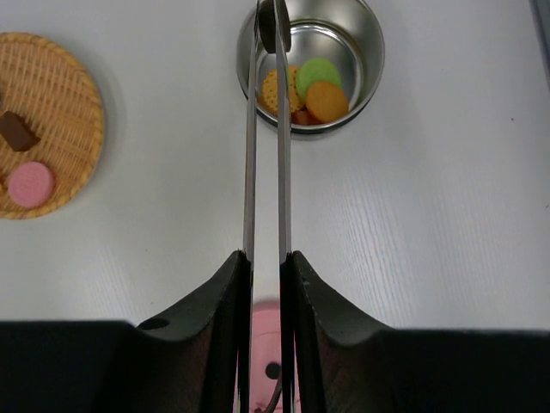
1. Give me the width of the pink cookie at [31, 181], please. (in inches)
1.8
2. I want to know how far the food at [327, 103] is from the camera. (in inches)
11.5
